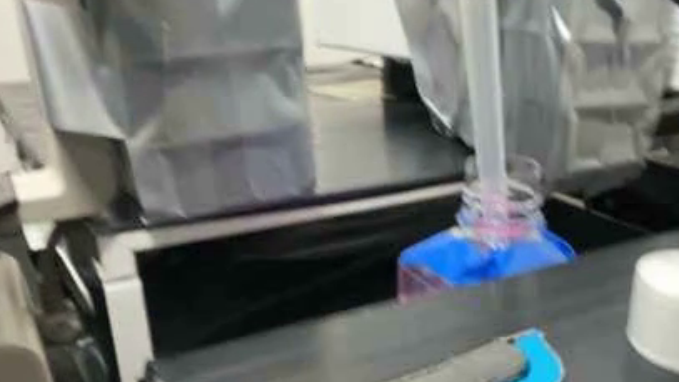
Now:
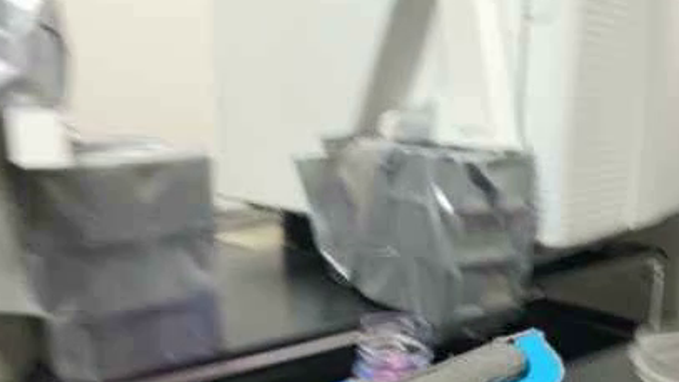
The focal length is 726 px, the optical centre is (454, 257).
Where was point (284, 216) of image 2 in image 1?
[385, 66]
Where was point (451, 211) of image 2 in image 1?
[569, 39]
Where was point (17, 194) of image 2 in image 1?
out of view
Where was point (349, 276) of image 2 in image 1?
[451, 124]
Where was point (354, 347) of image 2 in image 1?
[459, 195]
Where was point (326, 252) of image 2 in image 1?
[427, 99]
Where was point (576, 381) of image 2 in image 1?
out of view
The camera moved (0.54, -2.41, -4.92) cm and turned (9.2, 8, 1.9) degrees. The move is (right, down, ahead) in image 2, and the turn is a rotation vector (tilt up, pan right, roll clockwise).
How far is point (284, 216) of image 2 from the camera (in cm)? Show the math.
Match in image 1: (385, 66)
Lens distortion: small
Without the rotation = (385, 66) rotated by (-9.2, -8, -1.9) degrees = (280, 188)
Parallax in y = 188 - 216 = -28 px
Pixels from centre = 188 - 257 = -69 px
Depth = (focal length · move down - pixels from centre · move ahead) / parallax = (726 · (-2.41) - (-69) · (-4.92)) / (-28) = (-1749.66 - 339.48) / (-28) = -2089.14 / (-28) = 74.6 cm
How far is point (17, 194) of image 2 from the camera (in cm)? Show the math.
Match in image 1: out of view, so can't triangulate
Estimated depth ≈ 33.9 cm
